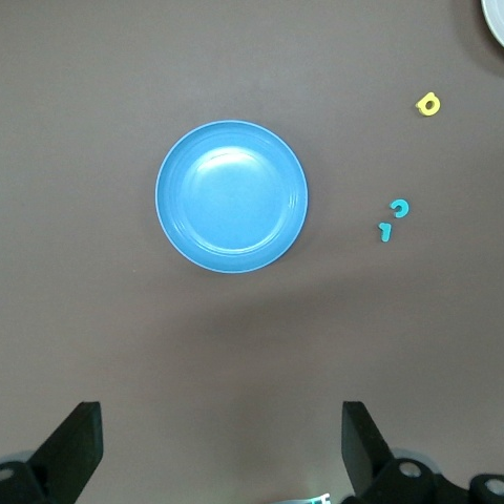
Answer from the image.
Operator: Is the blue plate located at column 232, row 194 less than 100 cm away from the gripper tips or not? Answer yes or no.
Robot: Yes
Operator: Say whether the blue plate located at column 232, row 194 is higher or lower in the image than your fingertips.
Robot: Higher
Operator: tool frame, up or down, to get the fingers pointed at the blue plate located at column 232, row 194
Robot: Up
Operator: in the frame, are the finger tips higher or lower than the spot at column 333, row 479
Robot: Higher
